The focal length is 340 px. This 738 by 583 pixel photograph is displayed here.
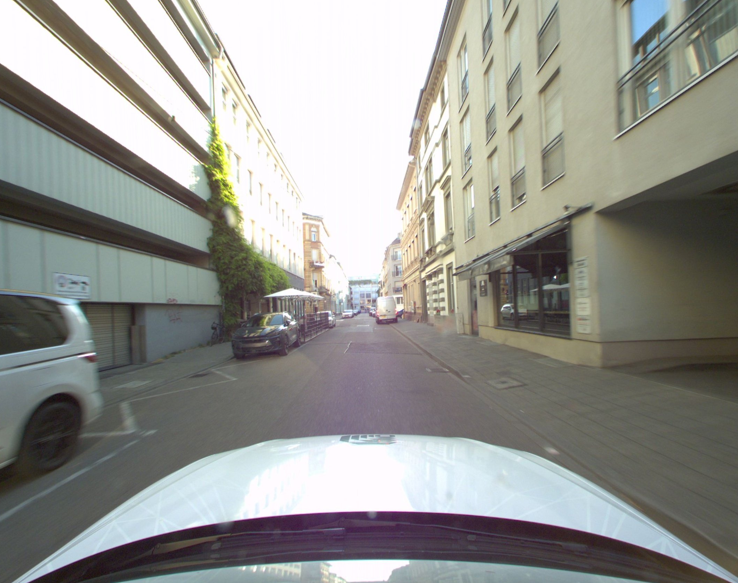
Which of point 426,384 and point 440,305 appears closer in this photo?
point 426,384

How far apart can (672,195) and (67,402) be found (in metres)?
9.77

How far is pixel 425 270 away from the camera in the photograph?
2569 cm

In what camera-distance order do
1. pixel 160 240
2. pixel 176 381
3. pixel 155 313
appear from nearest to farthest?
1. pixel 176 381
2. pixel 155 313
3. pixel 160 240

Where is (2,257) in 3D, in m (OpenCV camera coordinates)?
(-7.25, -0.66, 6.56)

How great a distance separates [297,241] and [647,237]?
33.3m

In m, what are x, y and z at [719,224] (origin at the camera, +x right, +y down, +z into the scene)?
(6.74, -1.26, 6.69)

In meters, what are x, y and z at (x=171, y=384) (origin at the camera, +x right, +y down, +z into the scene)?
(-4.84, 2.25, 8.08)

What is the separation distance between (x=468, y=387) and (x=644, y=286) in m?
3.87

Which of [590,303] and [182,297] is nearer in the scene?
[590,303]

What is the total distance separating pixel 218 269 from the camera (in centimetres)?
1607

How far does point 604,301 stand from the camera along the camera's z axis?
6623mm

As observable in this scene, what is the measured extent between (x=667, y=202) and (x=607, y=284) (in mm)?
1933

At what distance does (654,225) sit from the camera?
6677 millimetres

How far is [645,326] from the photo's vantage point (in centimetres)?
660

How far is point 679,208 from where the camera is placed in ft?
22.0

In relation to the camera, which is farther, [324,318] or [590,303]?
[324,318]

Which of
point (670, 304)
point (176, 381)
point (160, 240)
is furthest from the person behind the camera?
point (160, 240)

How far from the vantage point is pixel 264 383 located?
7.48 metres

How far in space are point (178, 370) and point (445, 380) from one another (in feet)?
25.3

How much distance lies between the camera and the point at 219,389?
703 centimetres

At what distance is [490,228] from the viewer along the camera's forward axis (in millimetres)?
12106

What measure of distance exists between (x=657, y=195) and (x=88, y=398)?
8692 mm
